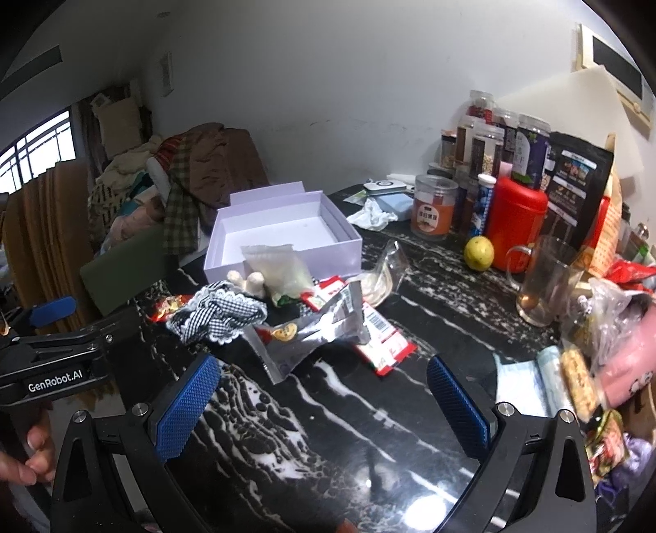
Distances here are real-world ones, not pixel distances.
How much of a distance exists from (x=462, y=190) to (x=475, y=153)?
0.317 feet

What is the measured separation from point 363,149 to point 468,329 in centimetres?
61.6

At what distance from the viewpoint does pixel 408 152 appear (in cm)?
59.6

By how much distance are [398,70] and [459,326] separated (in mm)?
630

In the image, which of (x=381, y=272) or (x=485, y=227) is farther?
(x=485, y=227)

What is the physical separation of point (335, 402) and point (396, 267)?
0.186 meters

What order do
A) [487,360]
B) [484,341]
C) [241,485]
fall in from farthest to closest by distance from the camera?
[484,341], [487,360], [241,485]

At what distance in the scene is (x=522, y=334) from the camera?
10.09 inches

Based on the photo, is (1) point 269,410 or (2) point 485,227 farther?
(2) point 485,227

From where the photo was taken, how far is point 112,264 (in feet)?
2.595

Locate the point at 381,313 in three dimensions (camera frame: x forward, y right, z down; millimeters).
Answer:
(312, 73, 42)

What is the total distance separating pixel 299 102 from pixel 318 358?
85.0cm

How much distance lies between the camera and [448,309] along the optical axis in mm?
307

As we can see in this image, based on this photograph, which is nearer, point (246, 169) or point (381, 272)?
point (381, 272)

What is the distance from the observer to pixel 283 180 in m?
0.999

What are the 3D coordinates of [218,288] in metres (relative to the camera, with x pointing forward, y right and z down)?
(0.276, -0.123, 0.010)

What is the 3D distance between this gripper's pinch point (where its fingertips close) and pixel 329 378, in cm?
13.1

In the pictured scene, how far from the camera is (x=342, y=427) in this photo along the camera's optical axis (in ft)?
0.659

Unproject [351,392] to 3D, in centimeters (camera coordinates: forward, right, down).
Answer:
(22.9, 2.7, 11.0)

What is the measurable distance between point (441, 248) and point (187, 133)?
0.945 m

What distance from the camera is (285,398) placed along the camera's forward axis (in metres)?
0.226

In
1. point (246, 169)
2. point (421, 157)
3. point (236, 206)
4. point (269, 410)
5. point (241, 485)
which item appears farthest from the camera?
point (246, 169)

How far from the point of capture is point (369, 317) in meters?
0.283

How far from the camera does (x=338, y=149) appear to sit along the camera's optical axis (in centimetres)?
74.4

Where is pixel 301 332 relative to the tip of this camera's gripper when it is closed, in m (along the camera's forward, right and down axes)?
(0.090, -0.021, 0.010)

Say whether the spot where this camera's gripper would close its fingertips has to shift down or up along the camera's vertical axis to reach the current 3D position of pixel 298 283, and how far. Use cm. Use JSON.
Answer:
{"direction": "up", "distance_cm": 3.2}

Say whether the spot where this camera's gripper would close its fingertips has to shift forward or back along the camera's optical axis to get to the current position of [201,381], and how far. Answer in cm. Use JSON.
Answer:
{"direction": "back", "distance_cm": 3.9}
